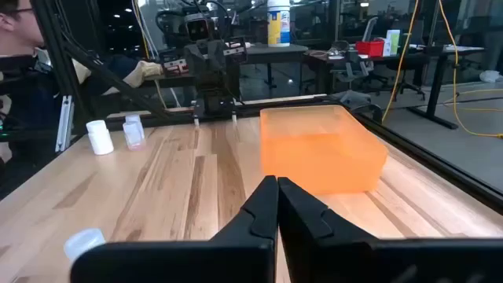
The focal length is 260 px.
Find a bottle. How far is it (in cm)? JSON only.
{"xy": [100, 138], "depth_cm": 56.1}
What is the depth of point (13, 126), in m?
0.743
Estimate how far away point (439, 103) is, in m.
3.260
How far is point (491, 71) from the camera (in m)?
3.703
